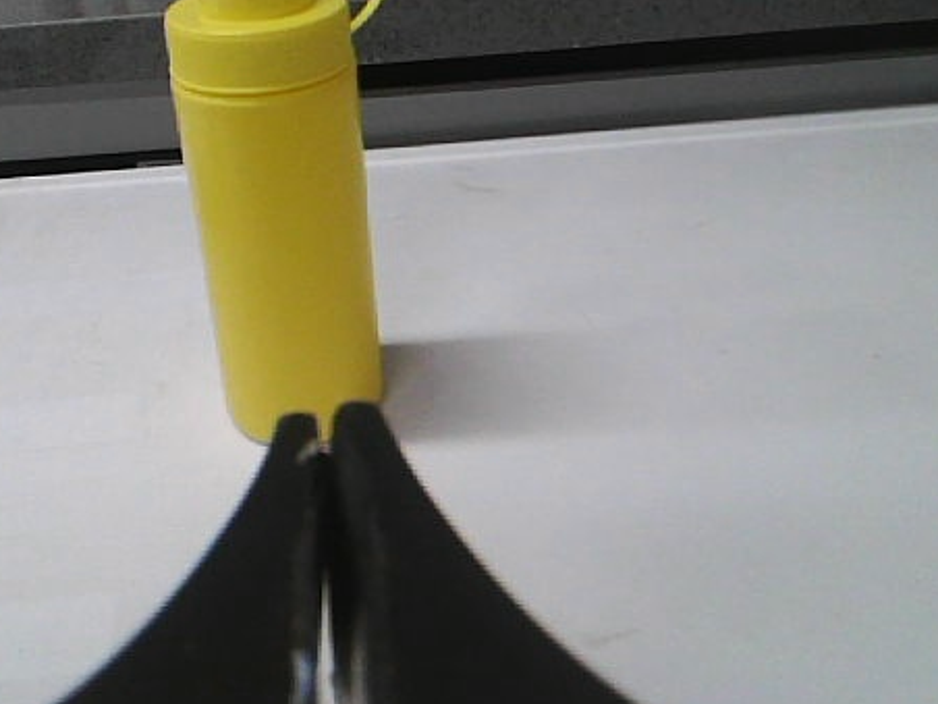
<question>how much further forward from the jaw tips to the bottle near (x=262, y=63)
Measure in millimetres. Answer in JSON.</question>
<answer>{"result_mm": 220}</answer>
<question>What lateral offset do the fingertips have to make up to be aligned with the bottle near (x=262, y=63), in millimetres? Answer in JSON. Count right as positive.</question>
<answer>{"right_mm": -25}</answer>
